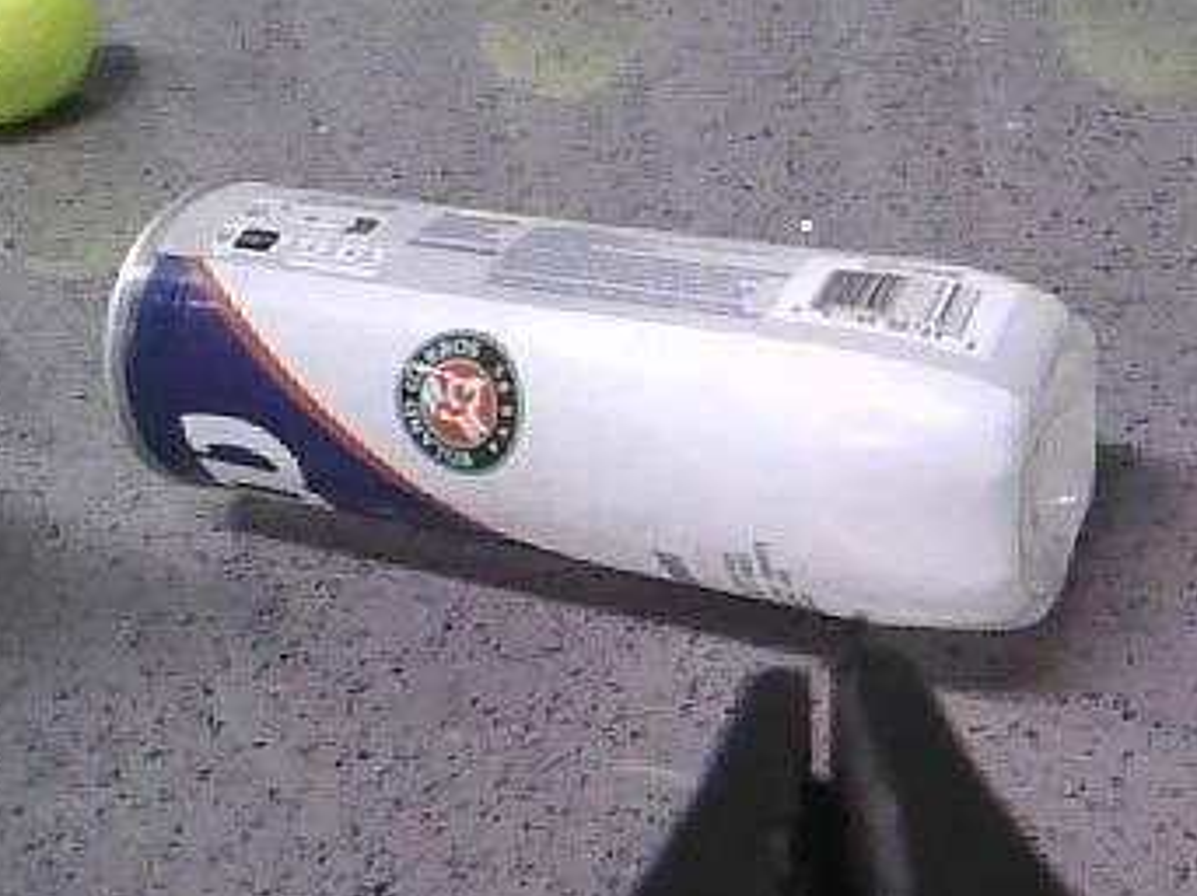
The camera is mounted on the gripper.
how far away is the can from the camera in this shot I'd estimate 0.312 m.
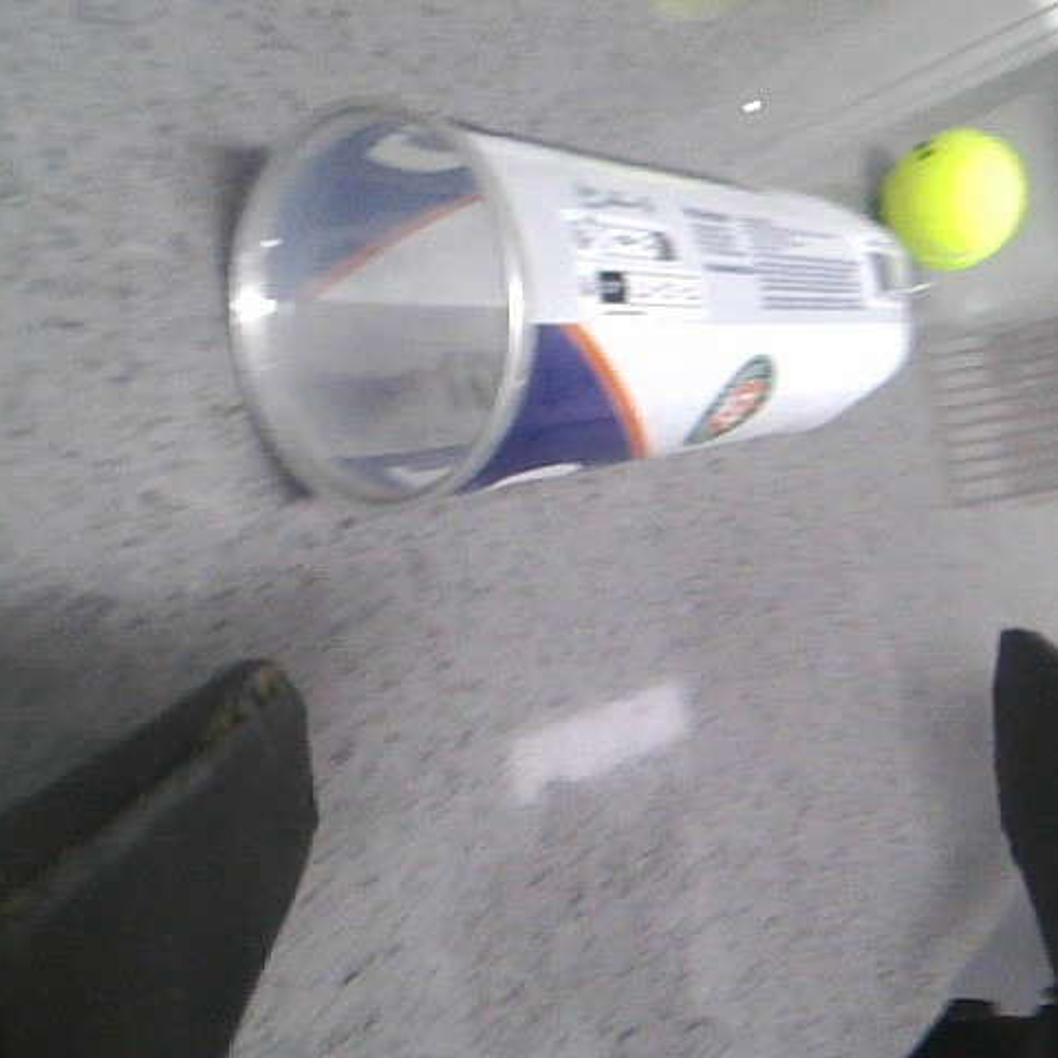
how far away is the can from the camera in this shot I'd estimate 0.210 m.
